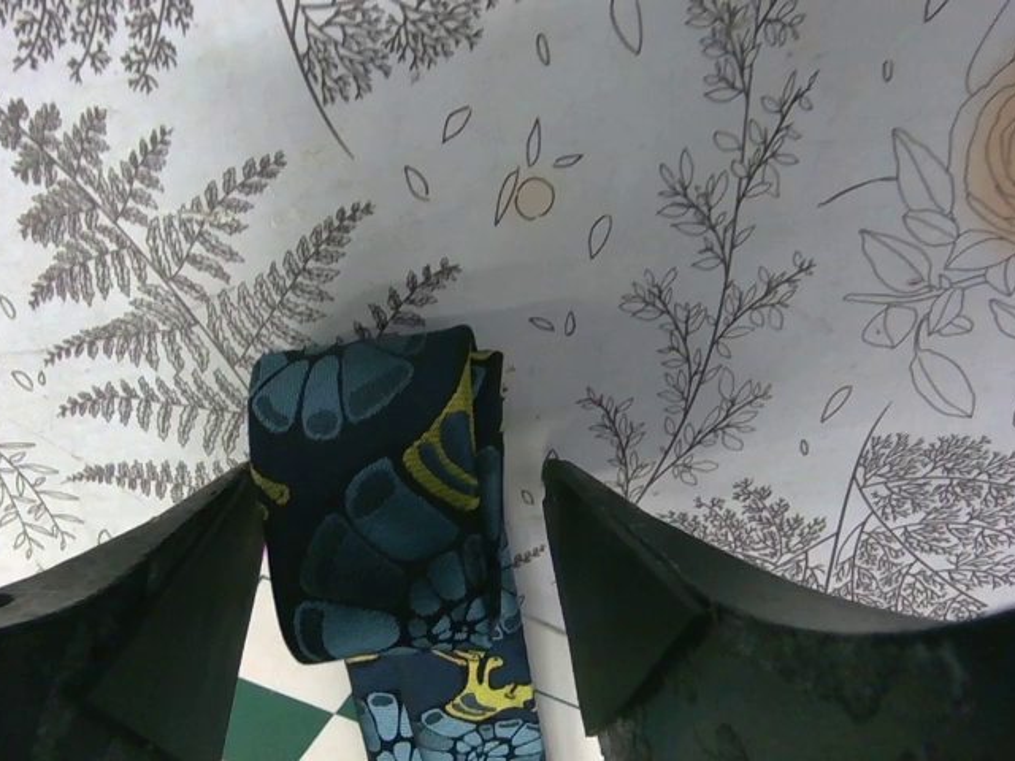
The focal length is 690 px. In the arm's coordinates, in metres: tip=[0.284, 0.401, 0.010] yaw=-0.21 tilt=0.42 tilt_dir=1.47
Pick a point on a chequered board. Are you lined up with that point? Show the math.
Chequered board: at (291, 722)
Spot straight below the gripper: (404, 472)
Gap right in the image ≈ -0.033 m
Gap up in the image ≈ -0.087 m
Image right, in the arm's axes = (cos(yaw), sin(yaw)) = (cos(-0.21), sin(-0.21)) = (0.978, -0.208)
Image up, in the arm's axes = (-sin(yaw), cos(yaw)) = (0.208, 0.978)
Move = gap right × image right + gap up × image up = -0.033 × (0.978, -0.208) + (-0.087) × (0.208, 0.978) = (-0.050, -0.078) m
New position = tip + move = (0.284, 0.401) + (-0.050, -0.078) = (0.234, 0.323) m
Length of the move = √((-0.050)² + (-0.078)²) = 0.093 m
Lined up (within 0.02 m)? 0.093 ≥ 0.02, so no
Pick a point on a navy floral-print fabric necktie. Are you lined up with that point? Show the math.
Navy floral-print fabric necktie: at (375, 413)
Spot straight below the gripper: (404, 472)
Gap right in the image ≈ -0.003 m
Gap up in the image ≈ 0.028 m
Image right, in the arm's axes = (cos(yaw), sin(yaw)) = (cos(-0.21), sin(-0.21)) = (0.978, -0.208)
Image up, in the arm's axes = (-sin(yaw), cos(yaw)) = (0.208, 0.978)
Move = gap right × image right + gap up × image up = -0.003 × (0.978, -0.208) + 0.028 × (0.208, 0.978) = (0.003, 0.028) m
New position = tip + move = (0.284, 0.401) + (0.003, 0.028) = (0.287, 0.429) m
Length of the move = √(0.003² + 0.028²) = 0.028 m
Lined up (within 0.02 m)? 0.028 ≥ 0.02, so no
